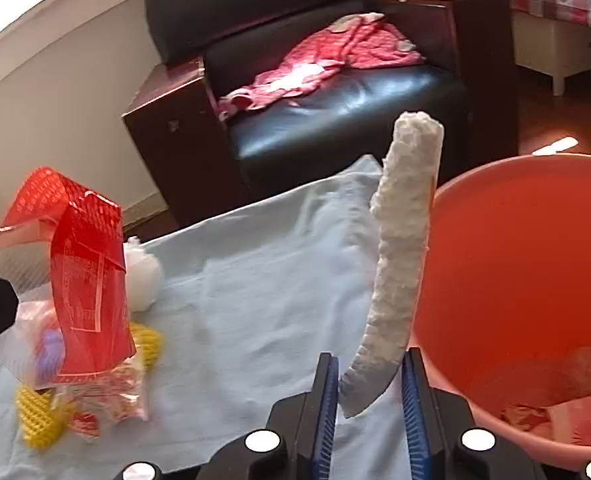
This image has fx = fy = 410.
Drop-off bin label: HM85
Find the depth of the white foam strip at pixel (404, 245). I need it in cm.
10.8 cm, roughly.
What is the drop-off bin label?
The drop-off bin label is HM85.
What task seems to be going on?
The gripper seems to be picking up a long white piece and moving it near a red-orange container.
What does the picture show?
A gripper holds a long, slightly curved white piece above a light blue cloth, with a red-orange round container on the right, colorful wrappers on the left and a dark seat behind.
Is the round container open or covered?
Open at the top
